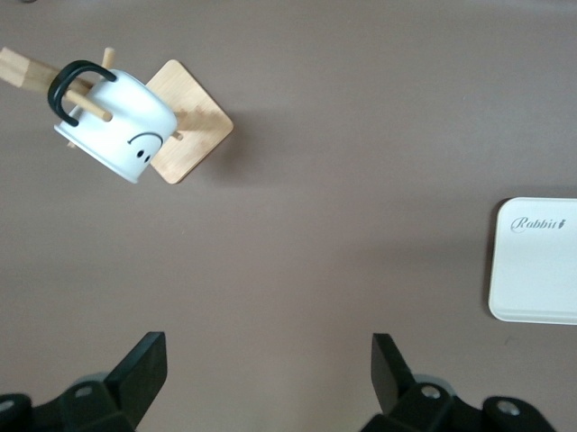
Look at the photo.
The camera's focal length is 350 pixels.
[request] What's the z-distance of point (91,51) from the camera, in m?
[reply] Around 0.626 m.
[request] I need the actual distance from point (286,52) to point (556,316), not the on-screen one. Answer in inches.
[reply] That's roughly 26.1 in.
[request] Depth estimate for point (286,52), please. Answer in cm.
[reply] Roughly 59.9 cm from the viewpoint.
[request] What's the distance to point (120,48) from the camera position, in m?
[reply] About 0.621 m.
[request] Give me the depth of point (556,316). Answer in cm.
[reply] That's 61.4 cm.
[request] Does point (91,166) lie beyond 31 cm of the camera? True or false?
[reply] True
